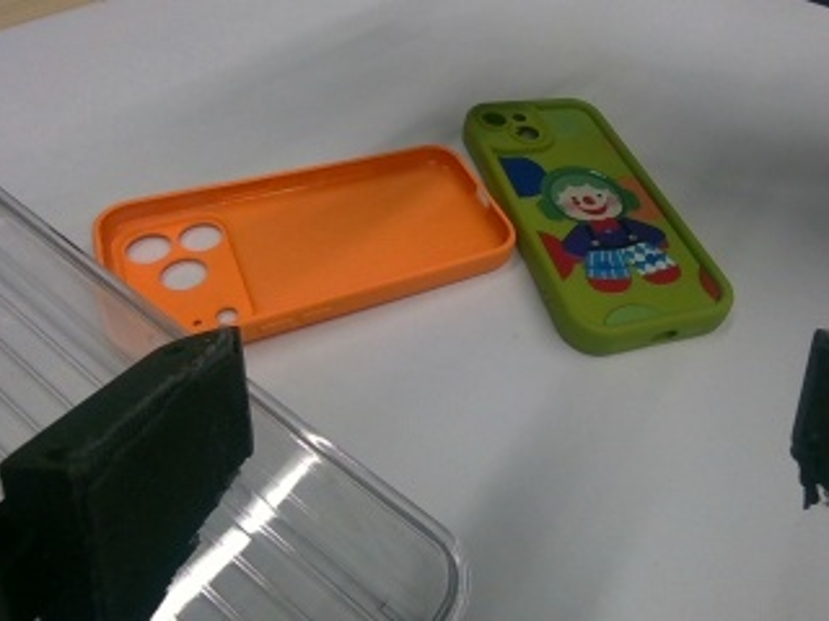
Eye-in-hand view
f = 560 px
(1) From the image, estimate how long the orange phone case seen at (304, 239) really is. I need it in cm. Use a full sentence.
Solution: The overall length of the orange phone case seen at (304, 239) works out to 15.2 cm.
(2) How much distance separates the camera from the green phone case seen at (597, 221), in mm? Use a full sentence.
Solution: The green phone case seen at (597, 221) appears at a camera distance of 247 mm.
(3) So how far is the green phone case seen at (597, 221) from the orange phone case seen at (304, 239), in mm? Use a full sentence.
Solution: The actual distance between the green phone case seen at (597, 221) and the orange phone case seen at (304, 239) is close to 125 mm.
